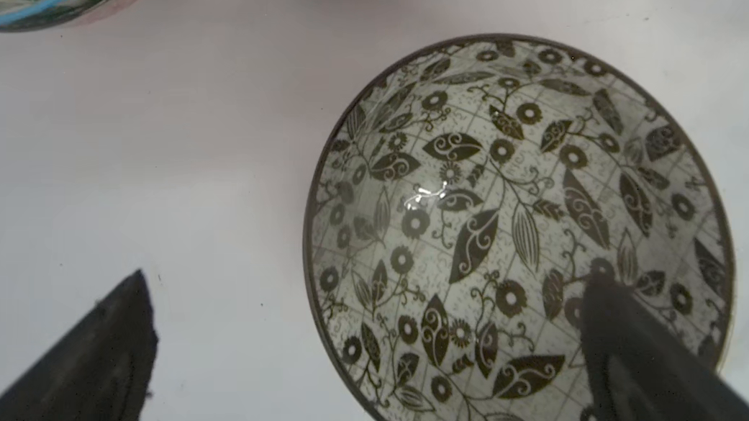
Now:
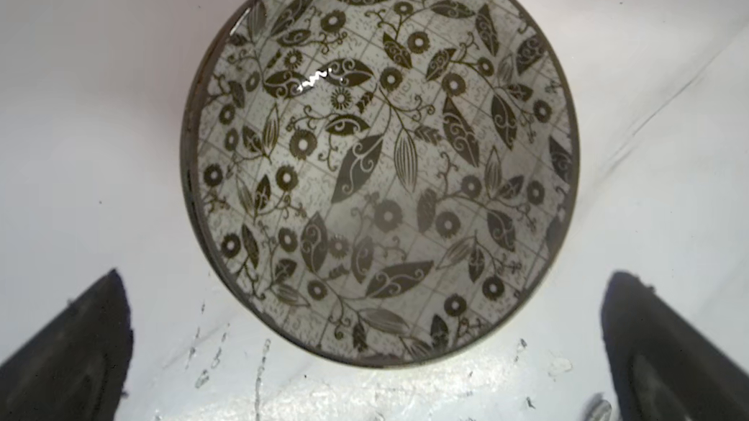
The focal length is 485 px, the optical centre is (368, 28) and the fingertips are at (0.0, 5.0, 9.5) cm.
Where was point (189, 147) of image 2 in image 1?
[307, 253]
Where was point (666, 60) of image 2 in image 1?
out of view
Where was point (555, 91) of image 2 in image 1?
[698, 188]
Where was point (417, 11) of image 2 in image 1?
[525, 85]
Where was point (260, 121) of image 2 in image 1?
[370, 207]
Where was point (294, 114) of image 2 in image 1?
[404, 194]
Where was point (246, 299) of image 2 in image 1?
[371, 408]
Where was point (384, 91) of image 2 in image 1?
[496, 164]
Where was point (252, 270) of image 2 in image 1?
[374, 374]
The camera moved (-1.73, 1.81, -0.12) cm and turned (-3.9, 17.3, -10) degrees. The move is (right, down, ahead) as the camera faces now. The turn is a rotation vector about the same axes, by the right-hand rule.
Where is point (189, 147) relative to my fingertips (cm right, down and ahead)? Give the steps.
Match in image 1: (307, 253)
Lens distortion: small, but non-square pixels can throw off triangulation
Depth ≈ 13.4 cm
Right of the camera ≈ -5.0 cm
Down from the camera ≈ 3.1 cm
From the fingertips = (right, down, depth) - fingertips = (-5.0, 3.1, 13.4) - (0.0, 5.0, 9.5) = (-5.0, -1.9, 3.9) cm
Between the fingers? no
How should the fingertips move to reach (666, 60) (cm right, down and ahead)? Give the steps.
Match in image 1: out of view, so can't triangulate
Depth ≈ 27.9 cm
Right of the camera ≈ 17.2 cm
Down from the camera ≈ 1.7 cm
From the fingertips = (right, down, depth) - fingertips = (17.2, 1.7, 27.9) - (0.0, 5.0, 9.5) = (17.2, -3.3, 18.4) cm
Between the fingers? no
